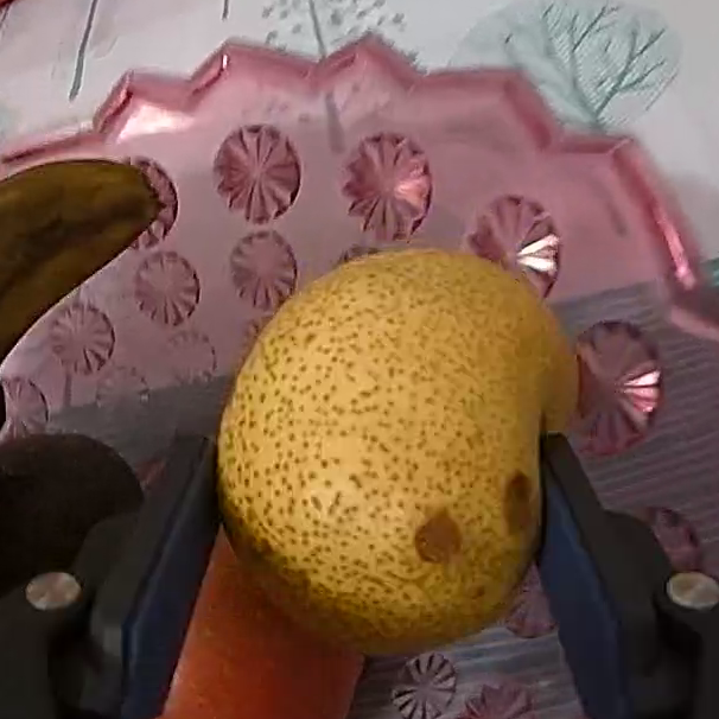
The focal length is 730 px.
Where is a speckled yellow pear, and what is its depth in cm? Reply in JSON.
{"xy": [390, 409], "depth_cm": 9.7}
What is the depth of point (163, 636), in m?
0.080
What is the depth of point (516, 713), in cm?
13.3
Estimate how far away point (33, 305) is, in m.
0.155
